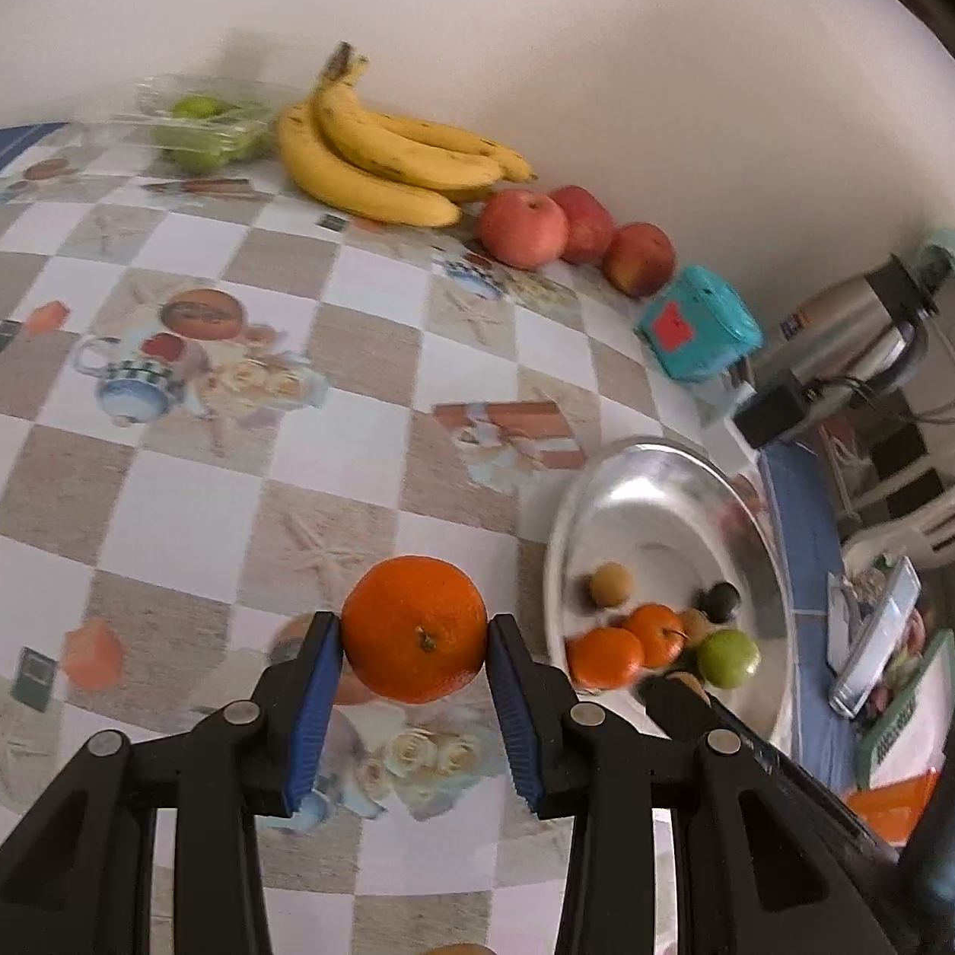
To reach the horizontal middle of the picture, the wide shiny steel bowl at pixel (x=651, y=506) must slide left.
Left/right direction to push the orange at pixel (x=415, y=619) to the green fruit at pixel (x=727, y=657): right.
Along the camera's depth axis, the green fruit at pixel (x=727, y=657) relative to the orange at pixel (x=415, y=619) is farther.
Sliding the wide shiny steel bowl at pixel (x=651, y=506) over to the green fruit at pixel (x=727, y=657) would move it in the image in this vertical direction: down.
Distance to the camera of the wide shiny steel bowl at pixel (x=651, y=506), compared with the orange at pixel (x=415, y=619): farther.
